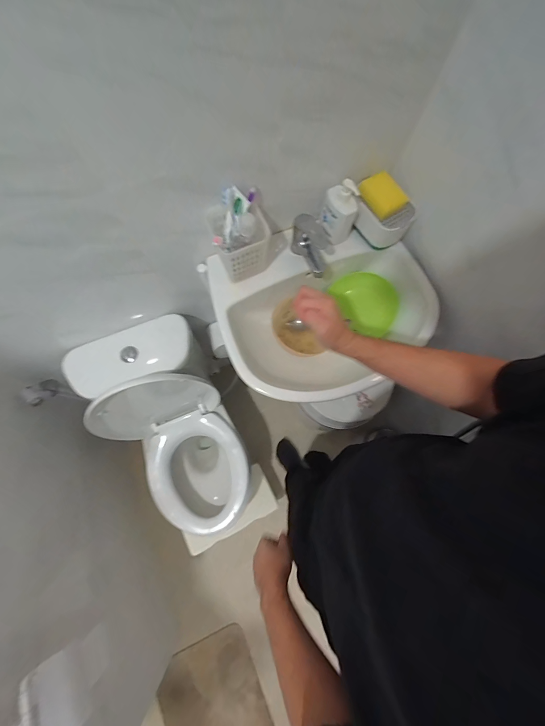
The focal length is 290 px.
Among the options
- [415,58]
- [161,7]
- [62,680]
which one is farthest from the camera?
[62,680]

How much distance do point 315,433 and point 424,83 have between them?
121.9cm

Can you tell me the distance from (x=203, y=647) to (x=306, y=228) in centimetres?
156.7

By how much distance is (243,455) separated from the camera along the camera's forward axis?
1053mm

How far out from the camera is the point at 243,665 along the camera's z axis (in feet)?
3.841

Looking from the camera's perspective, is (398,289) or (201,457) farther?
(201,457)

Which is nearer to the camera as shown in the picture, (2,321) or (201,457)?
(2,321)

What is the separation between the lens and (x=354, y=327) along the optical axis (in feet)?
2.531

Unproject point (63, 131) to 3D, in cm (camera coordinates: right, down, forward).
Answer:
(-27.5, -30.5, 38.4)

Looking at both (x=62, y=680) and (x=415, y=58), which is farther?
(x=62, y=680)

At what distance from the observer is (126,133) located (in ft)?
1.328

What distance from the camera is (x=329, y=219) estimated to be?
66.1cm

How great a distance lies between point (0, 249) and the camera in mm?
501

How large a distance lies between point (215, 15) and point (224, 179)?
209 mm

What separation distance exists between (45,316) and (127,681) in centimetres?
118.7

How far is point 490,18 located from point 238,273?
1.617ft

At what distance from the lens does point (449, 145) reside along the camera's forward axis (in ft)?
1.911

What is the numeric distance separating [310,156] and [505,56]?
29.7 centimetres

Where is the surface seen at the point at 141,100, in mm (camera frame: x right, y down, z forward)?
(-169, -340, 379)

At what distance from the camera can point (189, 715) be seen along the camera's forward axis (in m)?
1.138

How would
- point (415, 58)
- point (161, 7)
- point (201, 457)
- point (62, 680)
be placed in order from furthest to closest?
point (201, 457)
point (62, 680)
point (415, 58)
point (161, 7)

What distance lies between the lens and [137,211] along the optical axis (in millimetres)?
515

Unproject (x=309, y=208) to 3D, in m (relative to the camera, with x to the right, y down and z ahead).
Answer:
(0.087, -0.360, 0.682)
